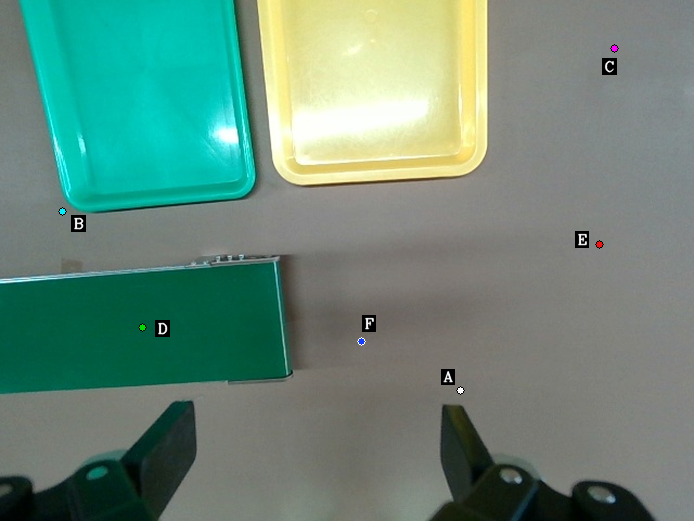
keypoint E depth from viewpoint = 56.0 cm
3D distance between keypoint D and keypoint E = 60.5 cm
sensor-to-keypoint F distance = 59.4 cm
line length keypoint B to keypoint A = 61.0 cm
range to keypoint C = 51.2 cm
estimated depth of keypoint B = 56.8 cm
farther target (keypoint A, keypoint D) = keypoint A
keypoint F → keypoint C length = 49.3 cm
